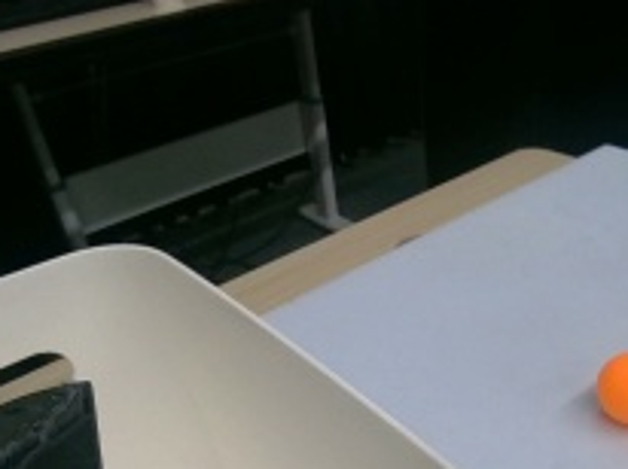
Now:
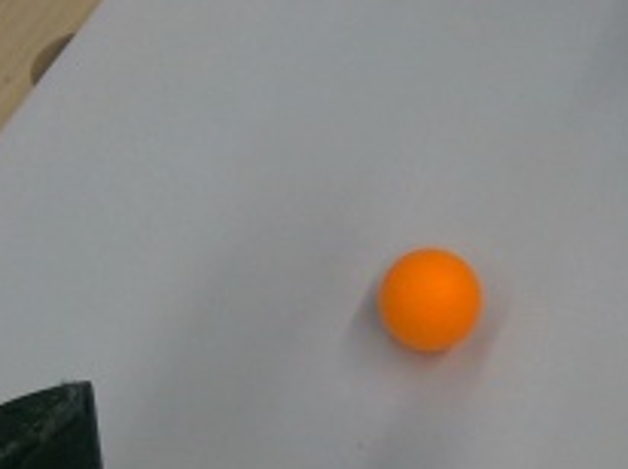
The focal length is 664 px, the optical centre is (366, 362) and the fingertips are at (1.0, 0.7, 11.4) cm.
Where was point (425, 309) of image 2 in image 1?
out of view
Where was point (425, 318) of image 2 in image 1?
out of view
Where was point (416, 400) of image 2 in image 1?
[610, 457]
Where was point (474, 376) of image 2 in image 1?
out of view
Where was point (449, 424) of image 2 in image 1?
out of view
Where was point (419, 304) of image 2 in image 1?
[627, 382]
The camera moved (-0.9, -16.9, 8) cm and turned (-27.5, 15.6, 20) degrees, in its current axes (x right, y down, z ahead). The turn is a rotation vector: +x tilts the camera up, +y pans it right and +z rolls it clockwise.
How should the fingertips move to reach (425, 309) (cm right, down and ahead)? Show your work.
Same point in image 1: out of view, so can't triangulate
Depth ≈ 25.0 cm
Right of the camera = (x − centre x) × depth ÷ focal length = (425 − 366) × 25.0 ÷ 664 = 2.2 cm
Down from the camera = (y − centre y) × depth ÷ focal length = (309 − 362) × 25.0 ÷ 664 = -2.0 cm
Offset = (right, down, depth) − fingertips = (2.2, -2.0, 25.0) − (1.0, 0.7, 11.4) = (1.2, -2.7, 13.6) cm
If I closed now, would that point be between the fingertips? no
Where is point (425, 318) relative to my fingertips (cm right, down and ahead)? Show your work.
Same point in image 1: out of view, so can't triangulate
Depth ≈ 25.0 cm
Right of the camera = (x − centre x) × depth ÷ focal length = (425 − 366) × 25.0 ÷ 664 = 2.2 cm
Down from the camera = (y − centre y) × depth ÷ focal length = (318 − 362) × 25.0 ÷ 664 = -1.7 cm
Offset = (right, down, depth) − fingertips = (2.2, -1.7, 25.0) − (1.0, 0.7, 11.4) = (1.2, -2.4, 13.6) cm
If I closed now, would that point be between the fingertips? no
